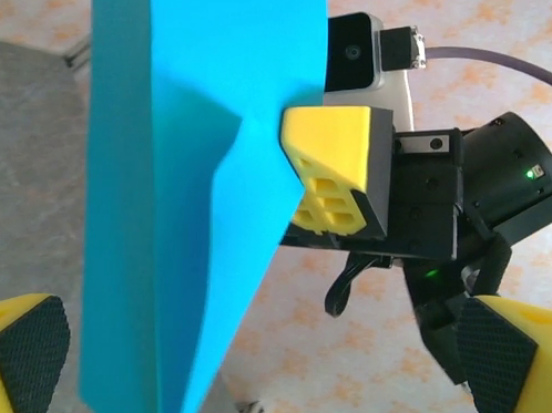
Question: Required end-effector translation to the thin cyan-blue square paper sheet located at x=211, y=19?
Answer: 0.018 m to the left, 0.048 m up and 0.084 m forward in the hand's frame.

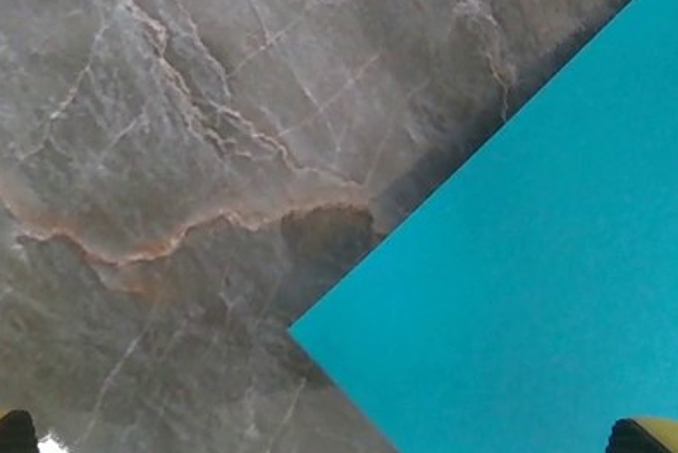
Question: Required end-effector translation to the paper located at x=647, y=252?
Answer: 0.065 m to the right, 0.003 m up and 0.046 m forward in the hand's frame.

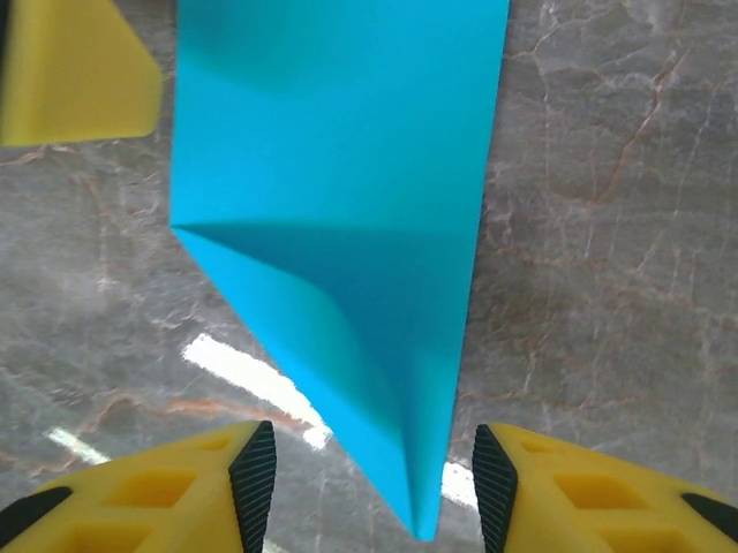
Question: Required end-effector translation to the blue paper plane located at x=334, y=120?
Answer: 0.012 m to the left, 0.055 m up and 0.068 m forward in the hand's frame.

